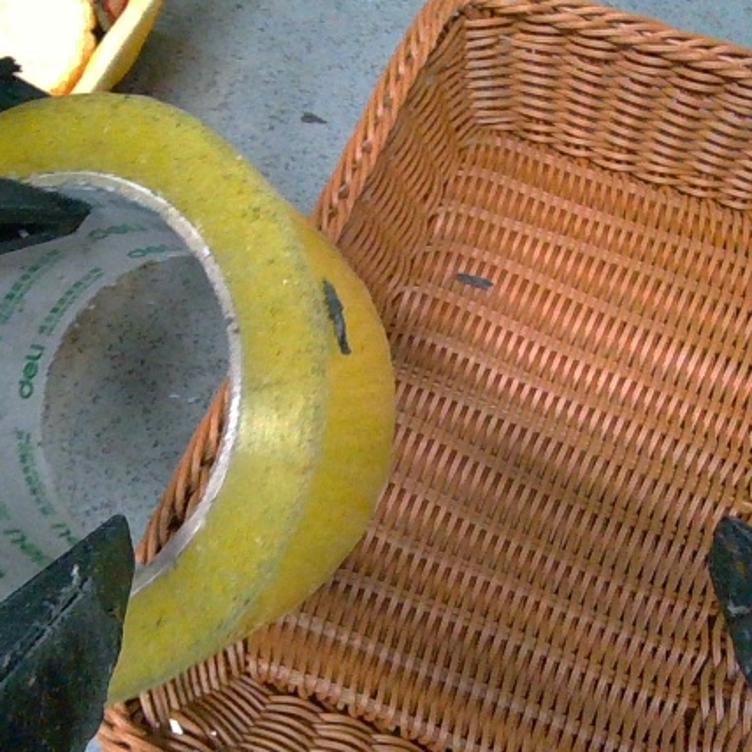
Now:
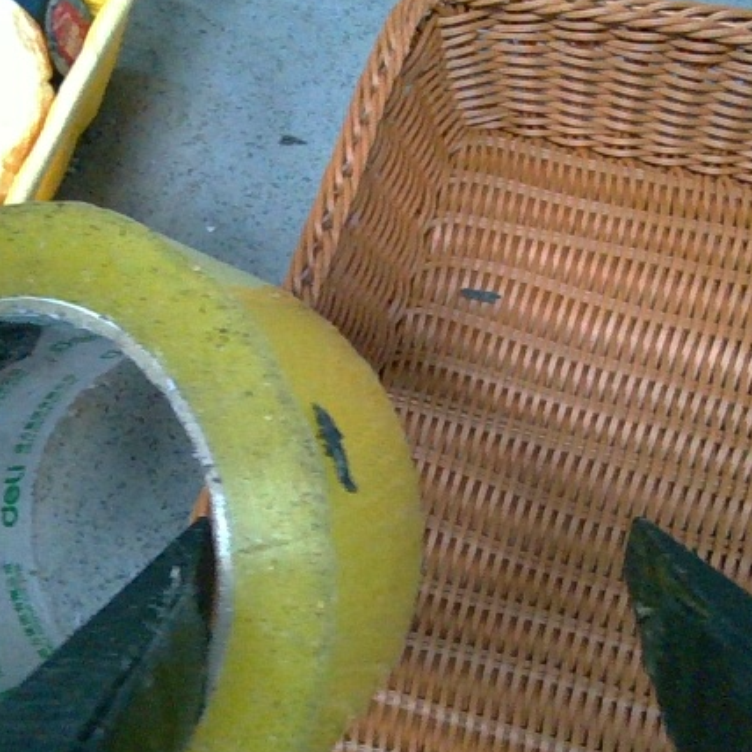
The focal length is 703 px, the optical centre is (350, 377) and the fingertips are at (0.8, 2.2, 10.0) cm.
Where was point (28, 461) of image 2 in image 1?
[49, 343]
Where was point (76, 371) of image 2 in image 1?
[103, 265]
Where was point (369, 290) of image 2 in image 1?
[373, 263]
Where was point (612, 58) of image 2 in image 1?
[619, 77]
